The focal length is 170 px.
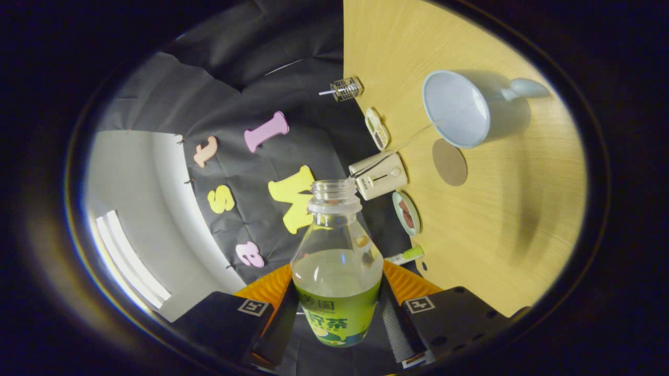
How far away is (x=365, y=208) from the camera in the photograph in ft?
2.680

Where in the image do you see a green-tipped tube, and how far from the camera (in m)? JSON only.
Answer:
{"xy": [406, 255], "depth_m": 0.600}

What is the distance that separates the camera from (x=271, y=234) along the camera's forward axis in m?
0.963

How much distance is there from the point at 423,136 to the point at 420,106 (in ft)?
0.324

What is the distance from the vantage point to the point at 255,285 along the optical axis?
8.3 centimetres

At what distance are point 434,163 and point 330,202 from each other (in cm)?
40.6

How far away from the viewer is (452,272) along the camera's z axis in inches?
16.30

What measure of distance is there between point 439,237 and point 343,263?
0.563 metres

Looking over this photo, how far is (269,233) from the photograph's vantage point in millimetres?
964

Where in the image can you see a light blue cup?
(462, 107)

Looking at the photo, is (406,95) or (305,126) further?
(305,126)

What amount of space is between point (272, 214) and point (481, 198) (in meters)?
0.981

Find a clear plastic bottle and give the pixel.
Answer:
(337, 271)

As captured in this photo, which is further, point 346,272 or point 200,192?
point 200,192

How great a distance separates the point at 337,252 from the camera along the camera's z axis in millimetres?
90

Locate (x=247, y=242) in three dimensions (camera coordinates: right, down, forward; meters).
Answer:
(-0.649, 0.416, 1.012)

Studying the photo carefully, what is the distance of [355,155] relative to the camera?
793 mm

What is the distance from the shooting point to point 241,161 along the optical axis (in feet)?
2.973

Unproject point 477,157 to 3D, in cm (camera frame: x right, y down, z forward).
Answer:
(24.0, -6.8, 21.1)

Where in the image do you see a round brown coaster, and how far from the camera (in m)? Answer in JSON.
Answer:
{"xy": [449, 162], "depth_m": 0.316}

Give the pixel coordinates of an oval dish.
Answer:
(377,128)

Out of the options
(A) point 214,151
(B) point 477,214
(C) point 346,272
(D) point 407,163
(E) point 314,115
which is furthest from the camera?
(A) point 214,151

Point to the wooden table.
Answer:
(496, 235)
